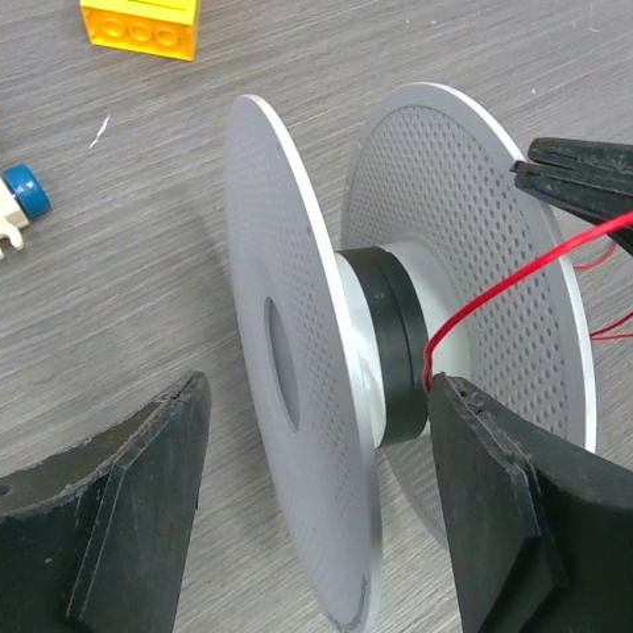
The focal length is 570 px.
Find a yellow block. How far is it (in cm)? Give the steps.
Location: (150, 27)
Edges: (87, 30), (197, 30)
Apparent size = 197 − 87 = 110 px
True size ≈ 6.8 cm
Depth = focal length × true size / apparent size = 570 × 6.8 / 110 = 35.2 cm
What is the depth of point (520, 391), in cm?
17.3
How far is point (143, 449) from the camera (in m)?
0.094
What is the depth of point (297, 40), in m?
0.394
